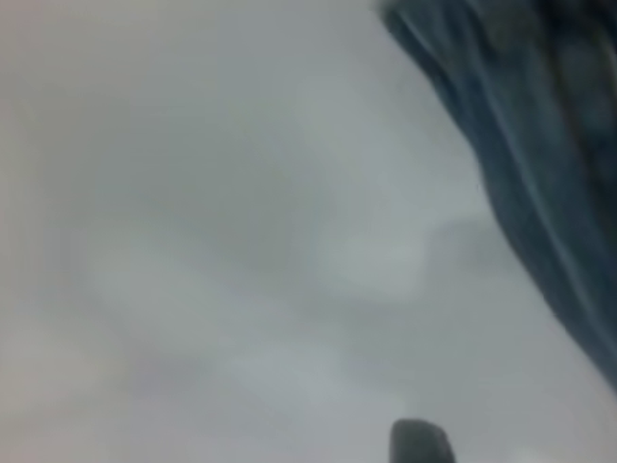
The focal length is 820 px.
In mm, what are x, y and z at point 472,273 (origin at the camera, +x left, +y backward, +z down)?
(-37, -189, 10)

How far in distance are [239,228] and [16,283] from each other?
6.7cm

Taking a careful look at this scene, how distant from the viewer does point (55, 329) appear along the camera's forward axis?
0.729ft

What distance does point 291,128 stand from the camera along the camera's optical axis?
0.628ft

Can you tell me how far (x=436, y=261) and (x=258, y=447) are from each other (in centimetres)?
6.9

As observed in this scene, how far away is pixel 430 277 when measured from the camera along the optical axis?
19.2cm

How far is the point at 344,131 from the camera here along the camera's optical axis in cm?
18.9

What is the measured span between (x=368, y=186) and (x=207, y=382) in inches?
2.68

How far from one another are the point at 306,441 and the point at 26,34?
0.402ft

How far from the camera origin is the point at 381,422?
0.204 meters

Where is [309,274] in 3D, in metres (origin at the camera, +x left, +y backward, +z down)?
(0.000, -0.199, 0.011)

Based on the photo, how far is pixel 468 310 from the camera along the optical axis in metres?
0.191

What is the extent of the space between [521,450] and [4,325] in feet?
0.457

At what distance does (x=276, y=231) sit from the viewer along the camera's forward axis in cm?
19.9

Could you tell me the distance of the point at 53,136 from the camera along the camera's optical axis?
208mm

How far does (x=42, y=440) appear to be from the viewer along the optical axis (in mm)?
232

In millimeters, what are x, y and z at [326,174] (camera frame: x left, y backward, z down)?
(-4, -192, -13)

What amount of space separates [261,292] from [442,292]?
4.4 centimetres
